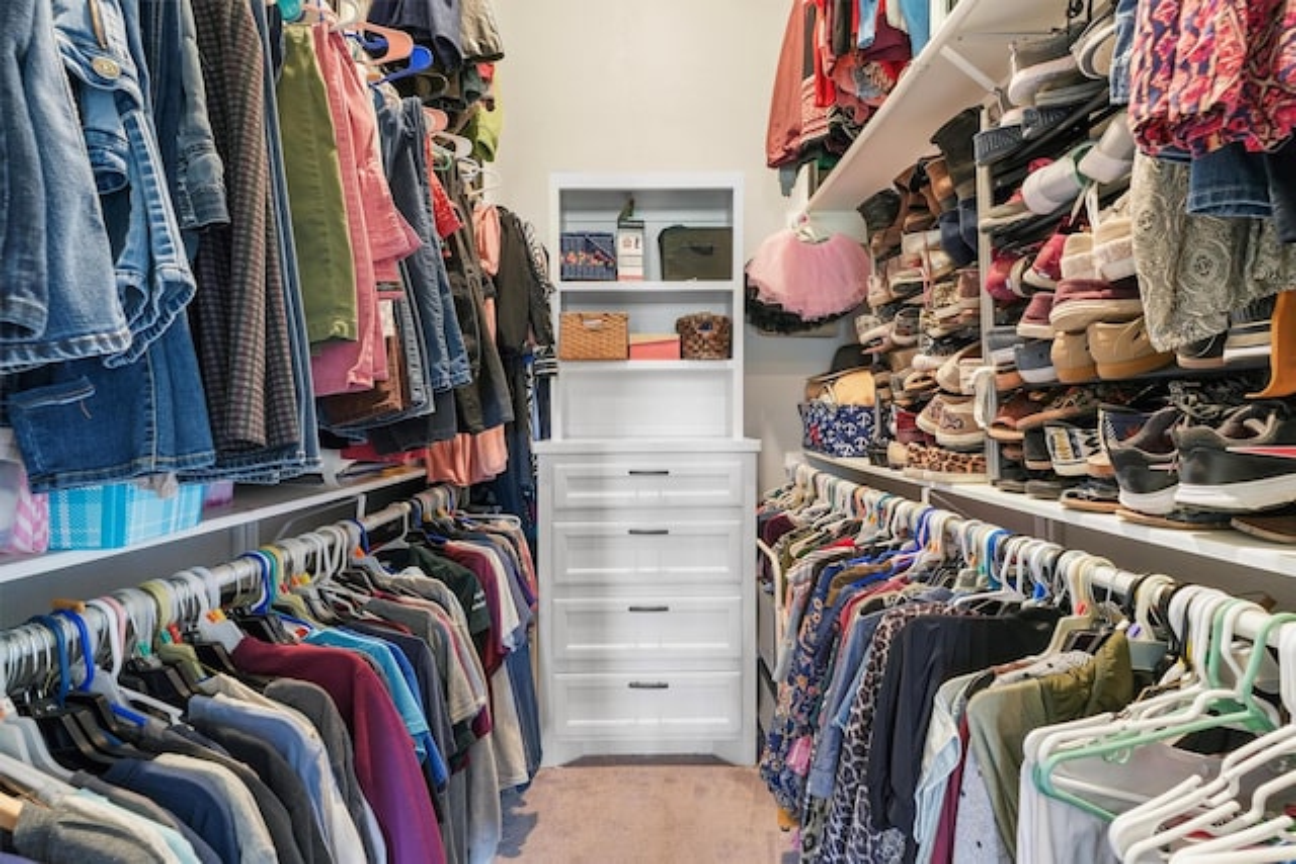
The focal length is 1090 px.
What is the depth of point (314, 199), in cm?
158.3
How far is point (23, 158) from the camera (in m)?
1.085
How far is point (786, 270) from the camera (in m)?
3.437
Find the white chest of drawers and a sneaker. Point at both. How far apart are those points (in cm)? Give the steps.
White chest of drawers: at (646, 597), depth ≈ 337.2 cm
Sneaker: at (1145, 460), depth ≈ 148.8 cm
Difference in the image plane ≈ 82.8 cm
Depth difference = 337.2 - 148.8 = 188.4 cm
Total distance = √(difference in the image plane² + depth difference²) = √(82.8² + 188.4²) = 205.8 cm
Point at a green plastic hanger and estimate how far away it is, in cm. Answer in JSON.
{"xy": [1175, 723], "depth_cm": 128.5}
